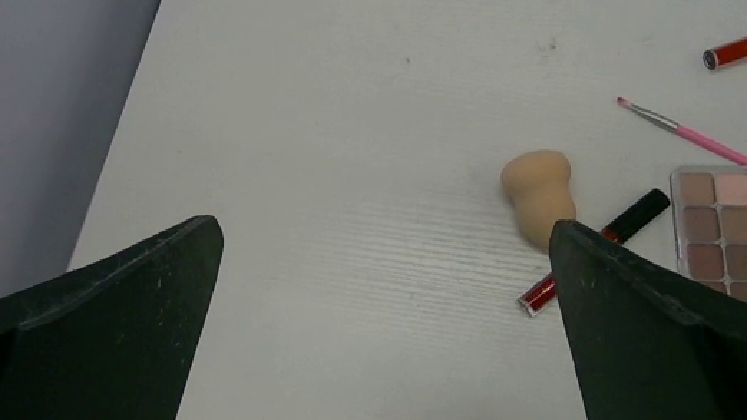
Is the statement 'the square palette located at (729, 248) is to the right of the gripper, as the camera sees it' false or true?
true
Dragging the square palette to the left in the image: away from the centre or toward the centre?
toward the centre
